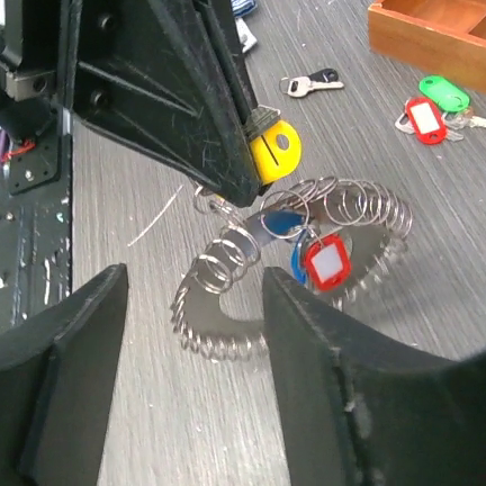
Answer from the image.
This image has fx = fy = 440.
farther from camera: the yellow tag @ (276, 149) or the green key @ (450, 98)?
Answer:
green key
From this photo, how wide is the yellow tag @ (276, 149)? Report lengths in metres. Just the number.
Answer:
0.018
The green key @ (450, 98) from the red-tagged key @ (327, 266), distance? Report lengths in metres. Just the number.
Answer:
0.243
